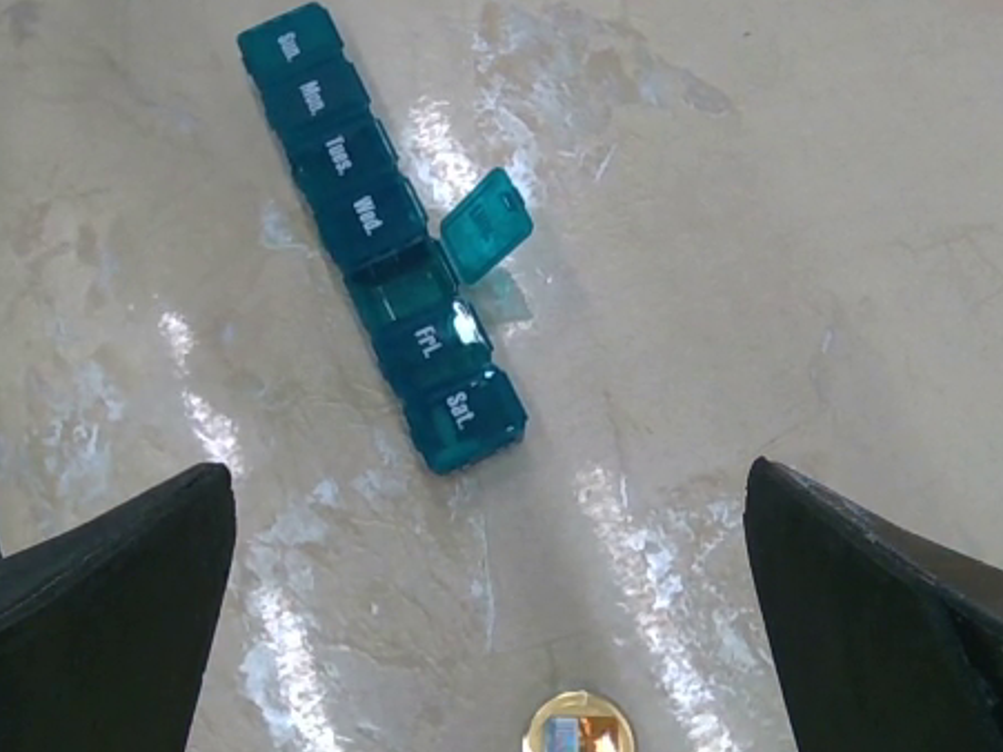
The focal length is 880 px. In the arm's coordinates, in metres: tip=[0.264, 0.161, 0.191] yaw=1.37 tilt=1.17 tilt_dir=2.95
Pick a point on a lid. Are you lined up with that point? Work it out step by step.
Lid: at (490, 223)
Spot straight below the gripper: (503, 567)
Error right in the picture ≈ -0.004 m
Error up in the picture ≈ 0.118 m
Picture right, in the arm's axes = (cos(yaw), sin(yaw)) = (cos(1.37), sin(1.37)) = (0.199, 0.980)
Picture up, in the arm's axes = (-sin(yaw), cos(yaw)) = (-0.980, 0.199)
Move = error right · picture right + error up · picture up = -0.004 · (0.199, 0.980) + 0.118 · (-0.980, 0.199) = (-0.116, 0.020) m
Goal = tip + move = (0.264, 0.161) + (-0.116, 0.020) = (0.148, 0.181) m
Length of the move = √((-0.116)² + 0.020²) = 0.118 m
Lined up (within 0.02 m)? 0.118 ≥ 0.02, so no
